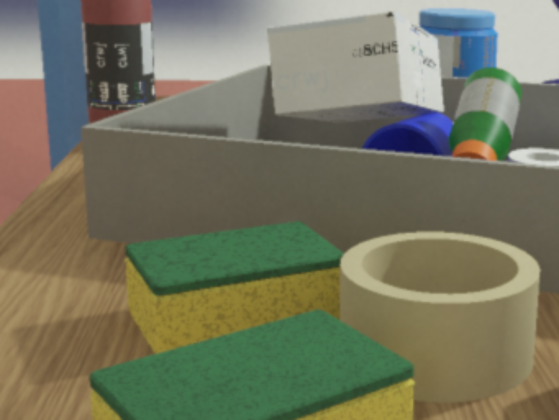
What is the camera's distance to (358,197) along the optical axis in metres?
0.56

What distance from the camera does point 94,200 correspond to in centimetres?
62.8

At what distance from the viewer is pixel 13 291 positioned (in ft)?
1.81

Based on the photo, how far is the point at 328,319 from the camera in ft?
1.33

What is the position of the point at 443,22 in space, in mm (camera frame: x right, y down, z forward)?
(156, -180, 872)

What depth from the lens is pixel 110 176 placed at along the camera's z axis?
2.028 feet

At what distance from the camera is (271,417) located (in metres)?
0.33

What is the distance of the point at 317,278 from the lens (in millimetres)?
480

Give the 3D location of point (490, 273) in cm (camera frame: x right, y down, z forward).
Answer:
(10.8, 3.3, 46.8)

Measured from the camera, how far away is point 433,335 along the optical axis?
0.40m

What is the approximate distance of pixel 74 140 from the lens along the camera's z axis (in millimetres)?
2866
